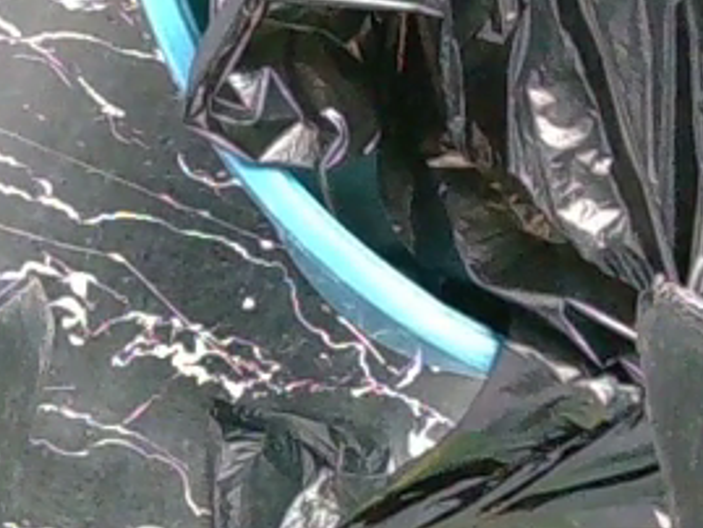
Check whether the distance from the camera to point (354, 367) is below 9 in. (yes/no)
no
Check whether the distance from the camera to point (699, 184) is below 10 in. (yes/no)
yes
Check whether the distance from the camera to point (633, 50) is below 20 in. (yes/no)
yes
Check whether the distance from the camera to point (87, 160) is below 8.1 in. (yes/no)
no
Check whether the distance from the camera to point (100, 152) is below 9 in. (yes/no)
no
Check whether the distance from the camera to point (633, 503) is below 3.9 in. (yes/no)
no
